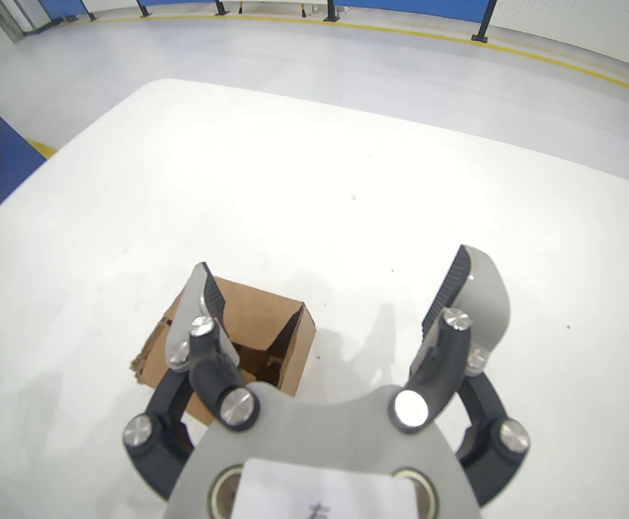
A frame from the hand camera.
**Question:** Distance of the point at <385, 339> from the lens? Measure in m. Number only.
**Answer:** 0.215

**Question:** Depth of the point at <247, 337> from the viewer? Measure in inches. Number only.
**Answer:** 5.4

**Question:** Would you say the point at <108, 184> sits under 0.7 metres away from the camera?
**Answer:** yes

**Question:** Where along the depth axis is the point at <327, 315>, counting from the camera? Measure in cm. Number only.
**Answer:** 22.7

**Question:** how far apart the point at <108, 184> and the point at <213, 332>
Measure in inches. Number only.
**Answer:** 15.5

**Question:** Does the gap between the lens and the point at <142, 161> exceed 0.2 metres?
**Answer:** yes

